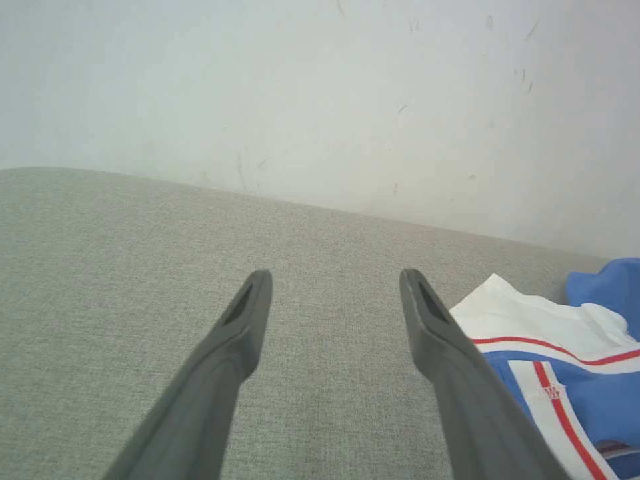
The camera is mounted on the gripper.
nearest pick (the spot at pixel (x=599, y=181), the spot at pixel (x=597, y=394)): spot at pixel (x=597, y=394)
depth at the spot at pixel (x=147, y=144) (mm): 553
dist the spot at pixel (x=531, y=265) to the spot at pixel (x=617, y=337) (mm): 161
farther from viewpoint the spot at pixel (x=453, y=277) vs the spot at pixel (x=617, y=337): spot at pixel (x=453, y=277)
